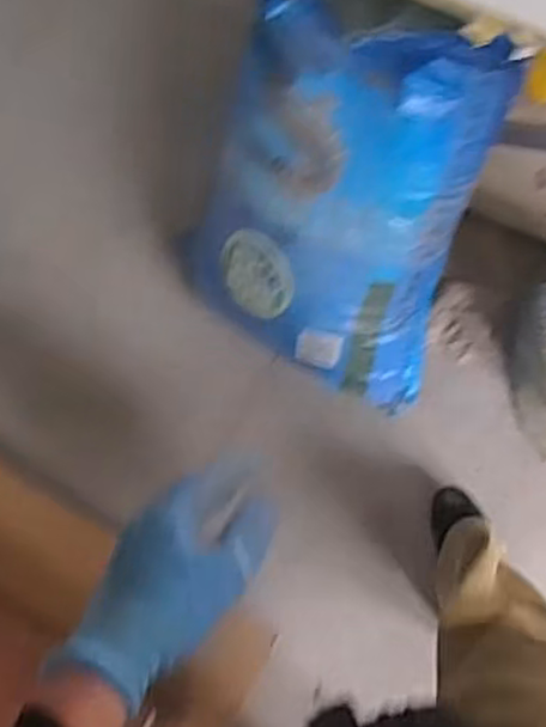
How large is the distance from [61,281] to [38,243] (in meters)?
0.09

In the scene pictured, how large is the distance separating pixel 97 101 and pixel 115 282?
432mm

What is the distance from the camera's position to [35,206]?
180.5 cm

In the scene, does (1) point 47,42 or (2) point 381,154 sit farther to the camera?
(1) point 47,42

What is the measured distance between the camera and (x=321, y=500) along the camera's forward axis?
1533mm

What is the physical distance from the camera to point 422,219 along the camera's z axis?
1244 millimetres

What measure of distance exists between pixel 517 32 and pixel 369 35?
292 millimetres

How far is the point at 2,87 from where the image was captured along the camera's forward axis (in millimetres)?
1926

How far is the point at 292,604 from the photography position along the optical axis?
1524 mm

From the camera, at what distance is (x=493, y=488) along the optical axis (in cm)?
144.8

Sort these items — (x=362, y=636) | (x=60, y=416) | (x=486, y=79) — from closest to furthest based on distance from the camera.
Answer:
(x=486, y=79) < (x=362, y=636) < (x=60, y=416)

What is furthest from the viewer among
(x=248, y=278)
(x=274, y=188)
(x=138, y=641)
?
(x=248, y=278)

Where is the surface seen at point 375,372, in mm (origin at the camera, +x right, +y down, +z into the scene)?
(177, 14, 1442)

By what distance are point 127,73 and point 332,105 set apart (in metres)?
0.95

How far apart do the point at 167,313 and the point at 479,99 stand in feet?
3.12

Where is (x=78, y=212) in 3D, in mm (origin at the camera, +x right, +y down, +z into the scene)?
(-420, -330, 1830)

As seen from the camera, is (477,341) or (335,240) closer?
(335,240)

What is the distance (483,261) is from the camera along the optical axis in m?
1.66

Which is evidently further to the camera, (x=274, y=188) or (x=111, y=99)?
(x=111, y=99)

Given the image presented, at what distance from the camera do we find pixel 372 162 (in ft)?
3.82

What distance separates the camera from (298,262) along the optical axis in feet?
4.20

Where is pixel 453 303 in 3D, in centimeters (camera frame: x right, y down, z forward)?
(32.9, -11.1, 151.4)

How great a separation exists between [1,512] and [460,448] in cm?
93.9
